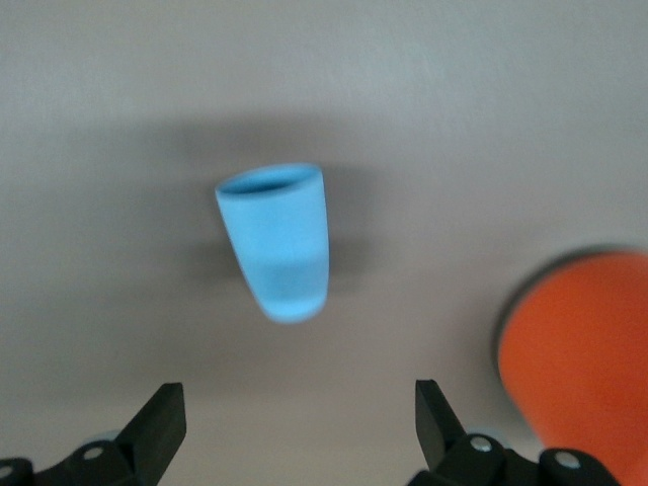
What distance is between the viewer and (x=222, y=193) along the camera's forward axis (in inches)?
11.12

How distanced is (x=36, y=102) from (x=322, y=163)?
219 millimetres

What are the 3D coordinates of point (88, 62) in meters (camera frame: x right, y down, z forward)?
(-0.173, -0.132, 0.282)

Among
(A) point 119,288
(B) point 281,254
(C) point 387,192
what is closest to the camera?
(B) point 281,254

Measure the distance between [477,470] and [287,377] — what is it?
0.294 metres

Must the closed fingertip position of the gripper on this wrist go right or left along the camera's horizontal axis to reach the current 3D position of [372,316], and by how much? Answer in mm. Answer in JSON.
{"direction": "right", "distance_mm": 51}

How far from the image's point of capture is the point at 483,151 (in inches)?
11.81

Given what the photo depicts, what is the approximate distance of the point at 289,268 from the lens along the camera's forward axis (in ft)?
0.930

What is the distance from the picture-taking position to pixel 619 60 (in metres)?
0.278

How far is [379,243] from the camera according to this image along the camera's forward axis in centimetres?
32.5

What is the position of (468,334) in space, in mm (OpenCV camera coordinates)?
(128, 81, 352)

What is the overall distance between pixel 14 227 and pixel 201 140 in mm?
178

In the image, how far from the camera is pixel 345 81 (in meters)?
0.285

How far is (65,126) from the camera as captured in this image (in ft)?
0.972

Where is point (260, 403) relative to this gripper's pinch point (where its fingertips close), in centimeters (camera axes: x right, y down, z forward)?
(-5.3, 9.5, 21.5)

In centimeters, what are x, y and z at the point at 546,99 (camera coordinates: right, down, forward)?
(16.2, -10.7, 28.7)

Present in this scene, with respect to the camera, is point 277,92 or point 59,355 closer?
point 277,92

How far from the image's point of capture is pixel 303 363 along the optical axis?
14.33 inches

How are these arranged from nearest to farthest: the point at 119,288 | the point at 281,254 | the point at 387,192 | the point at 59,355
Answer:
the point at 281,254 < the point at 387,192 < the point at 119,288 < the point at 59,355

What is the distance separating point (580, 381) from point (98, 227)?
375 millimetres

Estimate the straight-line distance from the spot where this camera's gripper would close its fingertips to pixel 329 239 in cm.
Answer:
17.4

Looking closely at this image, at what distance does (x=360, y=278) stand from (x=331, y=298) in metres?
0.031

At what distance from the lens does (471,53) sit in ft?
0.911

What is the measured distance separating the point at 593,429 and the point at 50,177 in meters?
0.420

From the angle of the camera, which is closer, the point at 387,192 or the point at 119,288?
the point at 387,192

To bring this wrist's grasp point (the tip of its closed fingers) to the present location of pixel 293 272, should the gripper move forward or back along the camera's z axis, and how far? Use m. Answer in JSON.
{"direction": "forward", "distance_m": 0.122}
